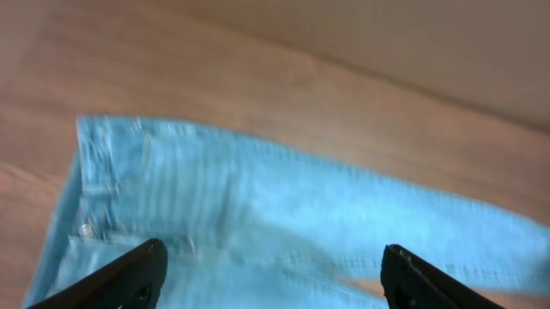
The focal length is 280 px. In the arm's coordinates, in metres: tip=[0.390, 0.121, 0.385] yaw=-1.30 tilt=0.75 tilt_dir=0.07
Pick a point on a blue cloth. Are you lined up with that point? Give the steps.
Blue cloth: pixel (276, 220)
Where the gripper would land if lowered straight down: (231, 238)
Error right in the picture ≈ 0.075 m
Error up in the picture ≈ 0.032 m
Picture right, in the arm's axes = (cos(yaw), sin(yaw)) = (cos(-1.30), sin(-1.30)) = (0.267, -0.964)
Picture up, in the arm's axes = (-sin(yaw), cos(yaw)) = (0.964, 0.267)
Move = error right × picture right + error up × picture up = 0.075 × (0.267, -0.964) + 0.032 × (0.964, 0.267) = (0.051, -0.064) m
Goal = tip + move = (0.390, 0.121) + (0.051, -0.064) = (0.441, 0.057) m
Distance to move = √(0.051² + (-0.064)²) = 0.082 m
Lined up (within 0.02 m)? 0.082 ≥ 0.02, so no
